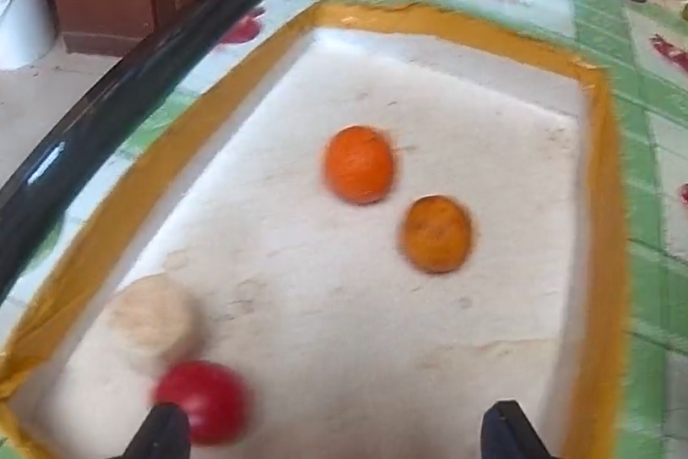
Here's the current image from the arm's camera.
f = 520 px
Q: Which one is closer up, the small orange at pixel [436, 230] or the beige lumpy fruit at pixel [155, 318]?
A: Looking at the small orange at pixel [436, 230] and the beige lumpy fruit at pixel [155, 318], what sits nearer the lens is the beige lumpy fruit.
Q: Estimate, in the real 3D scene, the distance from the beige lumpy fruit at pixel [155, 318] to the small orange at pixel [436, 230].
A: The real-world distance between the beige lumpy fruit at pixel [155, 318] and the small orange at pixel [436, 230] is approximately 0.110 meters.
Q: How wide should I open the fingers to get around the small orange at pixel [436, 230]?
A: Measured across, the small orange at pixel [436, 230] comes to 0.029 meters.
